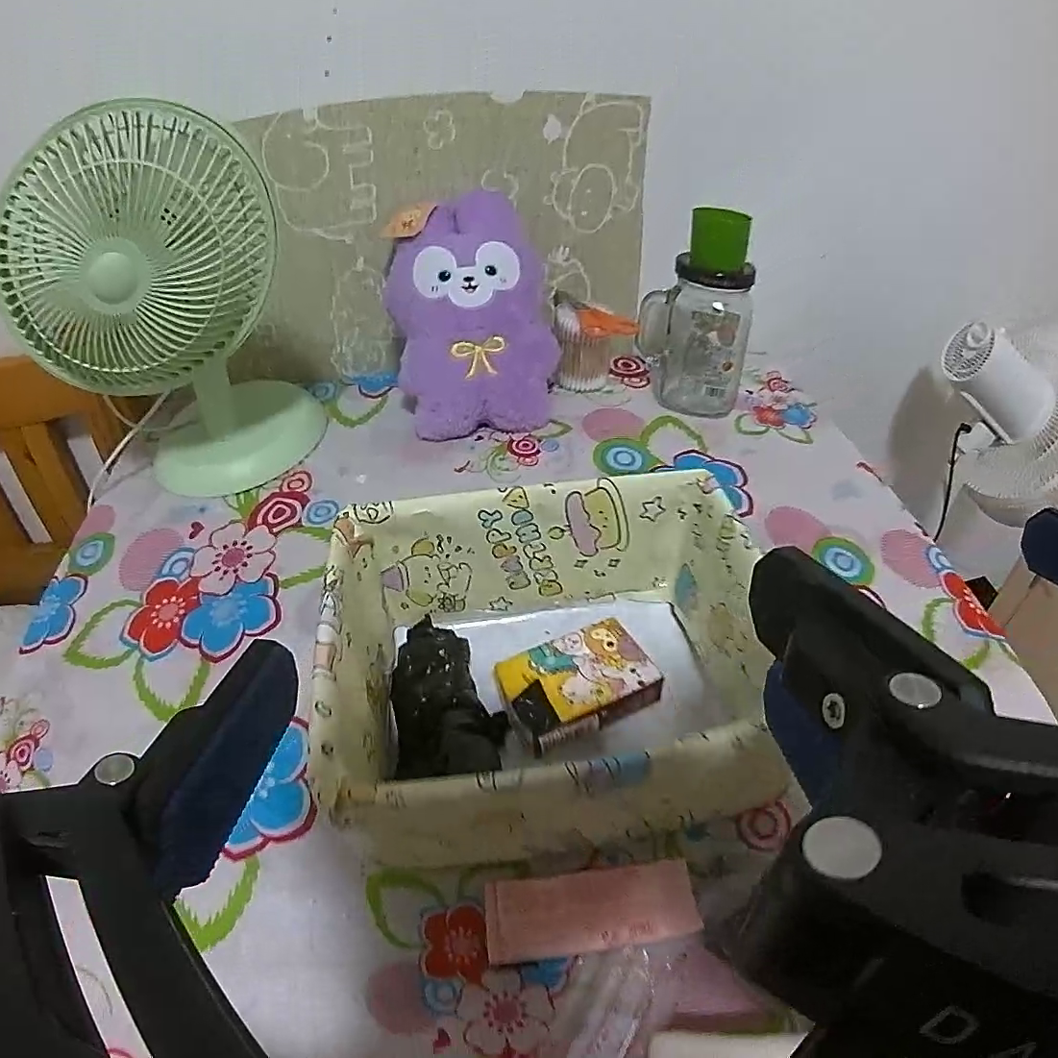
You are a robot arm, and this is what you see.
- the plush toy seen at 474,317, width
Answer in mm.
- ~133 mm
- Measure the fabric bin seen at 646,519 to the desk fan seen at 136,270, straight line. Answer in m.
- ~0.339 m
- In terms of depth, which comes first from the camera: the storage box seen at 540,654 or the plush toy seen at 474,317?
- The storage box
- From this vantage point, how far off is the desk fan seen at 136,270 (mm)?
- ~289 mm
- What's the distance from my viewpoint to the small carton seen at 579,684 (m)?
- ~0.275 m
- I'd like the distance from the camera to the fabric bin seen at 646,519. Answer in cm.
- ~31.0 cm
